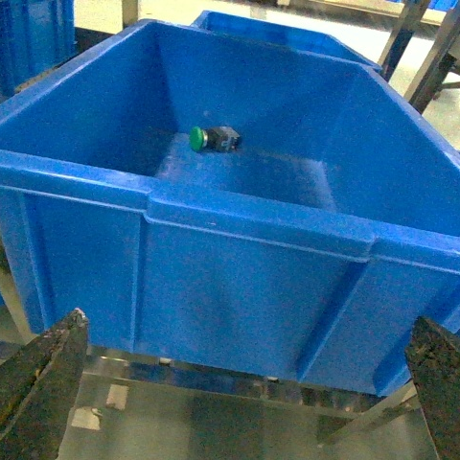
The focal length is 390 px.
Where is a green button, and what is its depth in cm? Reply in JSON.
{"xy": [213, 139], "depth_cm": 61.6}
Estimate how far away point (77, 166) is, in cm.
19.6
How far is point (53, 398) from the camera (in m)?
0.081
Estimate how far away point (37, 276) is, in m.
0.250
